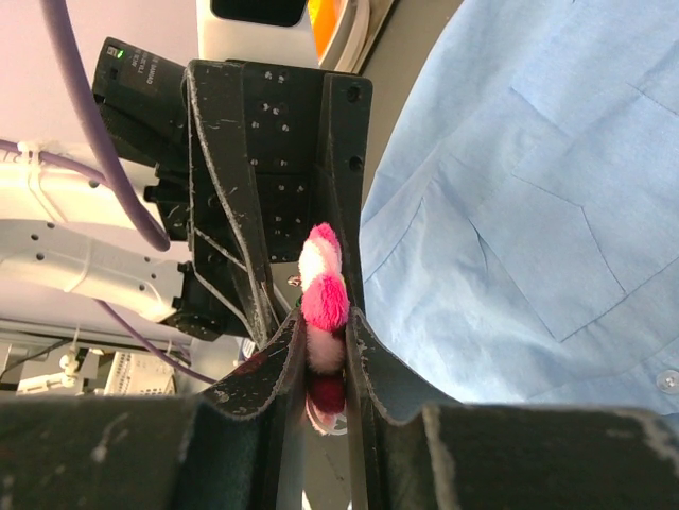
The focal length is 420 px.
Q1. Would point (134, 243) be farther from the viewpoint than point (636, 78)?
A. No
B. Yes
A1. B. Yes

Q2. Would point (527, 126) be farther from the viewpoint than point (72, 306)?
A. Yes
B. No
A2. B. No

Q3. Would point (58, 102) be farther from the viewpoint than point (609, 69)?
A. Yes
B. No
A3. A. Yes

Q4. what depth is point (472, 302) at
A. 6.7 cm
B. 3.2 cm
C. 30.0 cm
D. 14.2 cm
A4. C. 30.0 cm

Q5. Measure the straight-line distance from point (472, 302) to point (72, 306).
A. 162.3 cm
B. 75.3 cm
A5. B. 75.3 cm

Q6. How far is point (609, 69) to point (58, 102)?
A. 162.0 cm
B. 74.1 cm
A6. B. 74.1 cm

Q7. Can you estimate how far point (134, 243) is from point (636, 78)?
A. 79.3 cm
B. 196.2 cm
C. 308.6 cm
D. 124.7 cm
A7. A. 79.3 cm

